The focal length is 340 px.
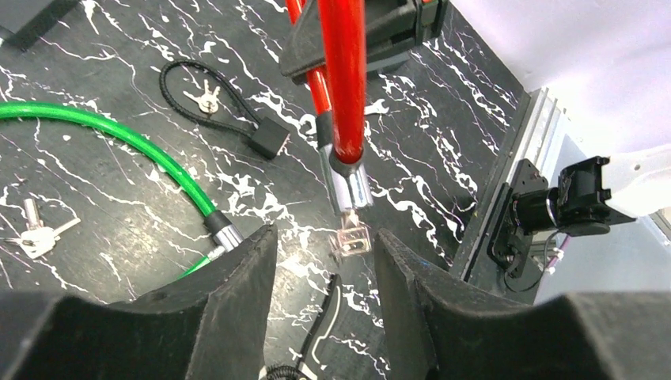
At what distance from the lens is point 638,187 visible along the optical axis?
377 millimetres

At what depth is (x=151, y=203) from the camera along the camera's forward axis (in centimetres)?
30.7

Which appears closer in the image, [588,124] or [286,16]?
[286,16]

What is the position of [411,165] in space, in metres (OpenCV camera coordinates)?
(0.110, -0.038, 0.462)

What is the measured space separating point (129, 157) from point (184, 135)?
5.3 cm

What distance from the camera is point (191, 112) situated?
341 mm

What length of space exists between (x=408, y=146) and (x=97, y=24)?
1.219 ft

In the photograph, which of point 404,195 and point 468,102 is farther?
point 468,102

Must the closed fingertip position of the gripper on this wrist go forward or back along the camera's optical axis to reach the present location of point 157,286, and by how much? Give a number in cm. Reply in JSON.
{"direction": "forward", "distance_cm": 14.5}

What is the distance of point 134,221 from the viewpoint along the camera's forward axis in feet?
0.975

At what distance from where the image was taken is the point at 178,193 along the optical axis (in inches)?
12.54

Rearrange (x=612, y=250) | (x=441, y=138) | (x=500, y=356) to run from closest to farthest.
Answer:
(x=500, y=356) < (x=441, y=138) < (x=612, y=250)

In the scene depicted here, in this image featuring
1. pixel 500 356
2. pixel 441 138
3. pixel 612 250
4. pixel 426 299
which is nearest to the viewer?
pixel 500 356

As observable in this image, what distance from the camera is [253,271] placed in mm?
103

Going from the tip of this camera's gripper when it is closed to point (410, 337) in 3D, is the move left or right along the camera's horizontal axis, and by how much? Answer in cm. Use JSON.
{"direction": "right", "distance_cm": 2.2}

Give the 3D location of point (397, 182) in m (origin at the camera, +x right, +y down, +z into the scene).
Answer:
(0.089, -0.014, 0.444)

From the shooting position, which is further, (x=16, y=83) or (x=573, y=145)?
(x=573, y=145)

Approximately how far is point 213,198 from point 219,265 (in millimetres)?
249

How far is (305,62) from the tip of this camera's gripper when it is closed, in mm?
104

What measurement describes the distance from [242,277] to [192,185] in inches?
9.83

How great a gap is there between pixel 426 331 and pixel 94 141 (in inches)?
12.89

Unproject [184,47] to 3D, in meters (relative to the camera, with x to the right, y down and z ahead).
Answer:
(-0.150, -0.151, 0.352)

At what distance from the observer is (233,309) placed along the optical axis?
0.083 metres

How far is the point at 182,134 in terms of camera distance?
13.07 inches

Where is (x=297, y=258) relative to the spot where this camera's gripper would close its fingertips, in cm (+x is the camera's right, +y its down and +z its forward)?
(-3.0, 5.0, 20.9)

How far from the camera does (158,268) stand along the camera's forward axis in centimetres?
29.7

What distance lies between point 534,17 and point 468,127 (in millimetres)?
238
